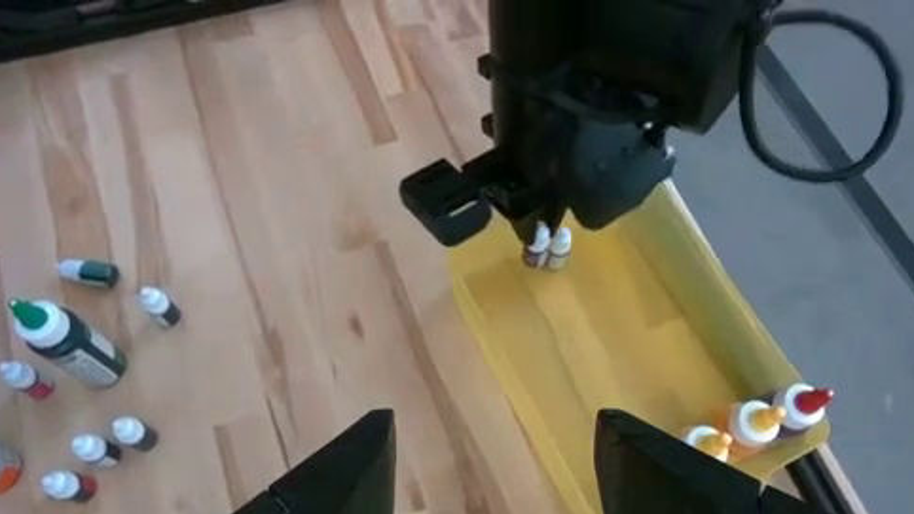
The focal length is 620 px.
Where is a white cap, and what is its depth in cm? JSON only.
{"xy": [126, 425], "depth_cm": 42.6}
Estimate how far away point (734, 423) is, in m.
0.394
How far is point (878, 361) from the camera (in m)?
1.458
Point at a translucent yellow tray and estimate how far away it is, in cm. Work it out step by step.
Pixel: (628, 332)
Endpoints: (514, 408), (723, 269)
Size in the image = sqrt((723 - 514)**2 + (408 - 269)**2) = 251 px
Actual size ~ 20.1 cm
Distance from the camera = focal length * actual size / size in the image = 620 * 20.1 / 251 = 49.6 cm
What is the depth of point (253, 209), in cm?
53.6
